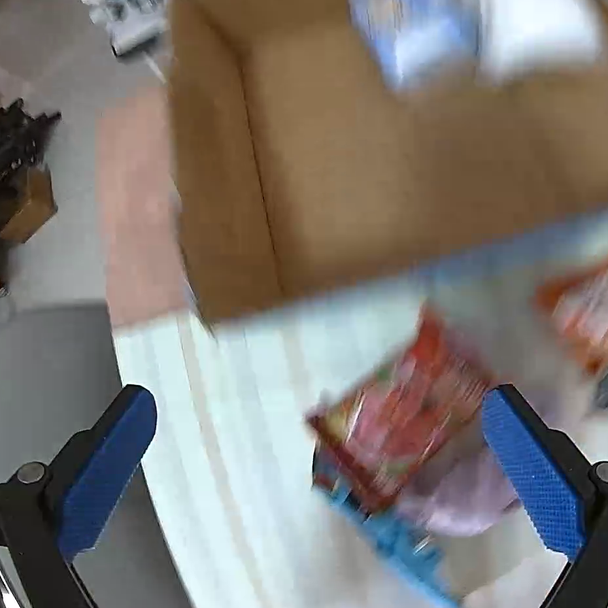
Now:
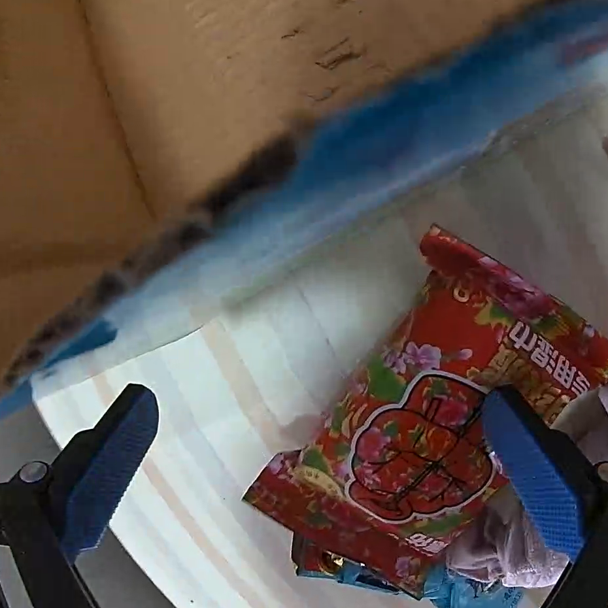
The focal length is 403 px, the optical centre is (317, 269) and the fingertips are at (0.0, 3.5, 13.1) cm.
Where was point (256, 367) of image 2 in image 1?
[309, 358]
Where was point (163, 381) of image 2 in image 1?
[244, 359]
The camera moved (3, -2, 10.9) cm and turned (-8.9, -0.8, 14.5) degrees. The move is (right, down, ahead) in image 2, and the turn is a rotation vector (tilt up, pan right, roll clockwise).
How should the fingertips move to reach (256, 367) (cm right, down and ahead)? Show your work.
Same point in image 1: (309, 358)
Lens distortion: small
Corrected for the turn = (309, 358) rotated by (8.9, 0.8, -14.5) degrees = (329, 293)
Parallax in y = 293 - 367 = -74 px
Pixels from centre = 293 - 269 = 24 px
Depth = (focal length * move down - pixels from centre * move ahead) / parallax = (403 * (-2) - 24 * 10.9) / (-74) = (-806 - 261.6) / (-74) = -1067.6 / (-74) = 14.4 cm
Right of the camera = (x - centre x) * depth / focal length = (256 - 317) * 14.4 / 403 = -2.2 cm
Down from the camera = (y - centre y) * depth / focal length = (367 - 269) * 14.4 / 403 = 3.5 cm
From the fingertips = (right, down, depth) - fingertips = (-2.2, 3.5, 14.4) - (0.0, 3.5, 13.1) = (-2.2, 0.0, 1.3) cm
Between the fingers? maybe
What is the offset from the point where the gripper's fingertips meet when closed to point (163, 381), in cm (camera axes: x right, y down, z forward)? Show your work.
Same point in image 1: (244, 359)
Lens distortion: too large to triangulate
Depth by eye: about 15.4 cm
Right of the camera: about -6.4 cm
Down from the camera: about 4.6 cm
From the fingertips = (right, down, depth) - fingertips = (-6.4, 4.6, 15.4) - (0.0, 3.5, 13.1) = (-6.4, 1.1, 2.3) cm
Between the fingers? no
